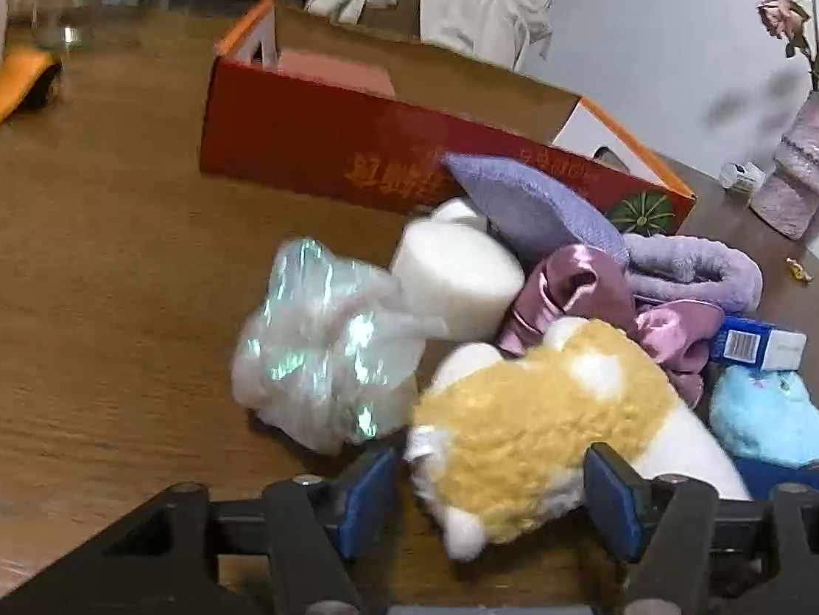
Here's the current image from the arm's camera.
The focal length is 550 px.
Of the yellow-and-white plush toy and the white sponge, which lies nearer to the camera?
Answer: The yellow-and-white plush toy
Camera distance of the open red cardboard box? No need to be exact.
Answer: About 0.29 metres
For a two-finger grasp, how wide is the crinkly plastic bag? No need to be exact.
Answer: About 0.05 metres
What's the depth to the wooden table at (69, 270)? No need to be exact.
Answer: About 0.18 metres
